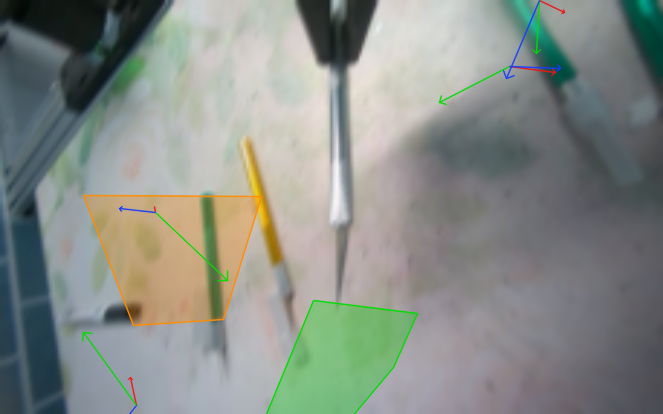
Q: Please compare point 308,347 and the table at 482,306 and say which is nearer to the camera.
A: the table at 482,306
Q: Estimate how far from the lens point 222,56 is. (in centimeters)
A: 20.2 centimetres
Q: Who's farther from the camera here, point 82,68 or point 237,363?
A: point 82,68
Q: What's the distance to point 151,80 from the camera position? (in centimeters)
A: 23.9 centimetres
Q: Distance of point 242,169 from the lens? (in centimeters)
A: 18.3 centimetres
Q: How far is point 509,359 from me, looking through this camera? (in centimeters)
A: 10.9 centimetres
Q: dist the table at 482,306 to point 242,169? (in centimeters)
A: 17.6 centimetres
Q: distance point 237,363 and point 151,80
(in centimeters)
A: 26.3 centimetres
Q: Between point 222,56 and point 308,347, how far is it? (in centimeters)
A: 22.6 centimetres
